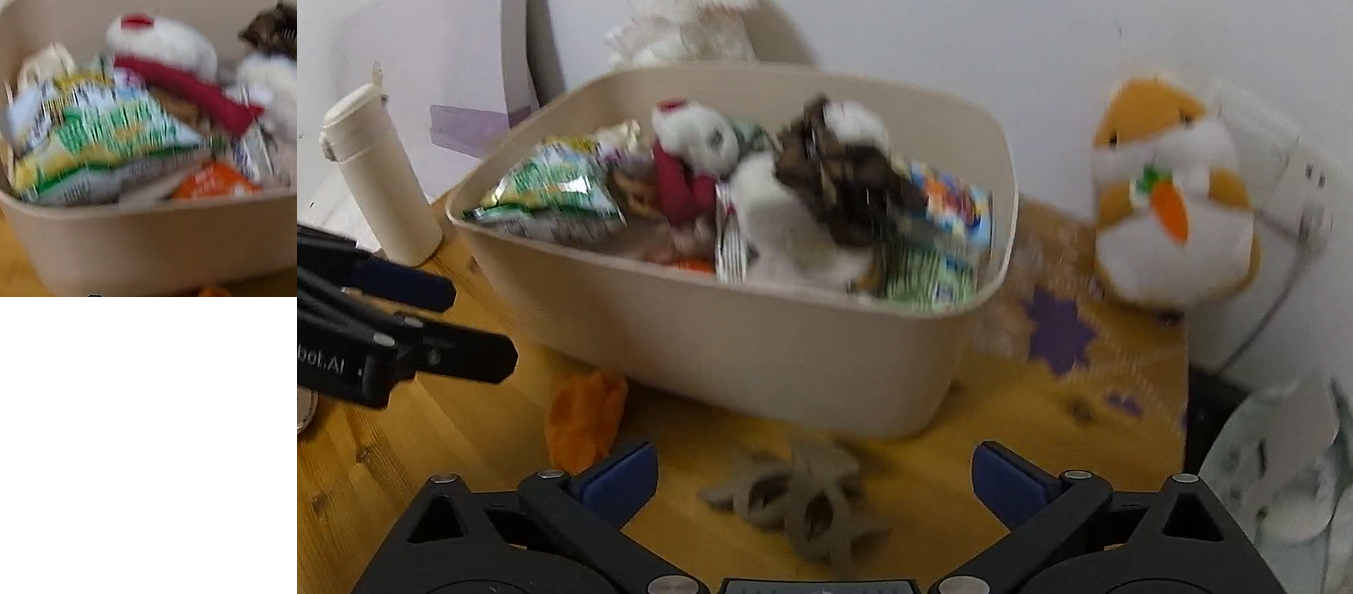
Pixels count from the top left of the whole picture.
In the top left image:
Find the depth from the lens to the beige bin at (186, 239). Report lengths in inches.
about 7.2 inches
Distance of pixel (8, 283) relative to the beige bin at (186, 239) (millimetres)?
about 143 millimetres
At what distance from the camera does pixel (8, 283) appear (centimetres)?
about 26.0 centimetres
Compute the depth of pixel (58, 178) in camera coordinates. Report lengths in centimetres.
about 18.7 centimetres
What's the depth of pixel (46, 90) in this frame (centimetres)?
about 20.8 centimetres
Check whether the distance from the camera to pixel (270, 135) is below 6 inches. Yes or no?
no
